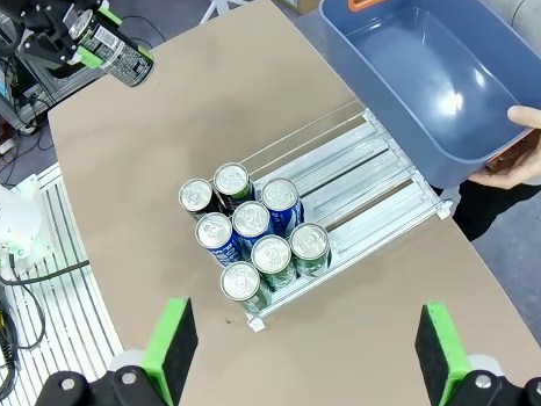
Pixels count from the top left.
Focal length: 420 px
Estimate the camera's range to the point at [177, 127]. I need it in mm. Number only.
812
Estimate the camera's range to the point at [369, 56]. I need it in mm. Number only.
565
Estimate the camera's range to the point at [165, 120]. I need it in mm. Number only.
823
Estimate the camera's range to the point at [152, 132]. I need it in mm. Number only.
816
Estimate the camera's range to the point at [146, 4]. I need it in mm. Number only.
2286
